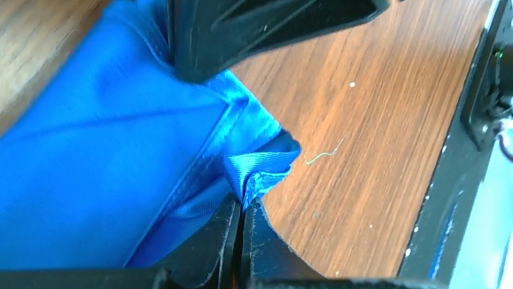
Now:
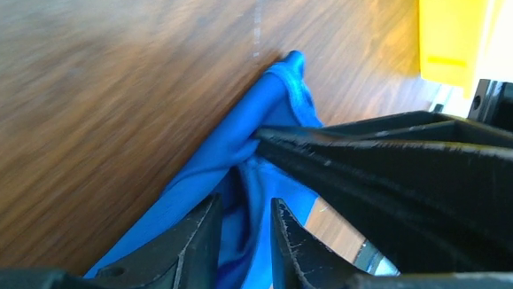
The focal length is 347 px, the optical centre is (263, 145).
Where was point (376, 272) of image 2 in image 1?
[465, 228]
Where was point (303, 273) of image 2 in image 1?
on the gripper
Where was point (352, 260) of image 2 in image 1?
[411, 218]
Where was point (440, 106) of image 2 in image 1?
[506, 1]
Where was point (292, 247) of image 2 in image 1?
on the gripper
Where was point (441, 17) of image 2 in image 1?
out of view
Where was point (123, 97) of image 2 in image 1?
out of view
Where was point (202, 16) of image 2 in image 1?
out of view
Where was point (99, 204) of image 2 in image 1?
out of view
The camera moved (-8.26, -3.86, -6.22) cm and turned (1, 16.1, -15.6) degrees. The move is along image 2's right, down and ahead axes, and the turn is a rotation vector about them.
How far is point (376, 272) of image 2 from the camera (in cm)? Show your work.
Match in image 1: (465, 228)
Lens distortion: small
Corrected for the turn = (465, 228) rotated by (-1, -16.1, 15.6) degrees = (325, 260)
Shift in x = 325 - 376 = -51 px
Pixels from centre = 325 - 263 = 62 px
Depth = (focal length * move right - pixels from centre * move ahead) / shift = (347 * (-8.26) - 62 * (-6.22)) / (-51) = (-2866.22 - (-385.64)) / (-51) = -2480.58 / (-51) = 48.6 cm
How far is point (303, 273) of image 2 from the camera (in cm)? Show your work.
Match in image 1: it moves with the camera, so can't triangulate
Estimated depth: about 7.0 cm
